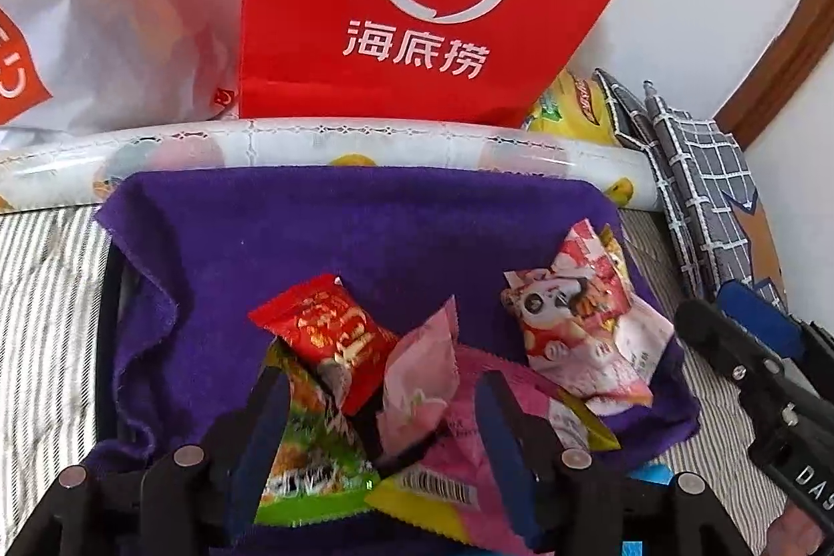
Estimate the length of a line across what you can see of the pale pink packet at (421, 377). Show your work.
Physical size ≈ 3.1 cm
Endpoints: (385, 371), (458, 384)
Size in the image = √((458 − 385)² + (384 − 371)²) = 74 px
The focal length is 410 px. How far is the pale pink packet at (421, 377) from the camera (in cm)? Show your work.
Depth = focal length × physical size / size in the image = 410 × 3.1 / 74 = 17.2 cm
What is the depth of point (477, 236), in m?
0.27
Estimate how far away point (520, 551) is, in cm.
12.3
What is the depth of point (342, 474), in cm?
16.0
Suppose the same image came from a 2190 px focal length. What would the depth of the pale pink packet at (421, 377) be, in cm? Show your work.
Depth = focal length × physical size / size in the image = 2190 × 3.1 / 74 = 91.7 cm
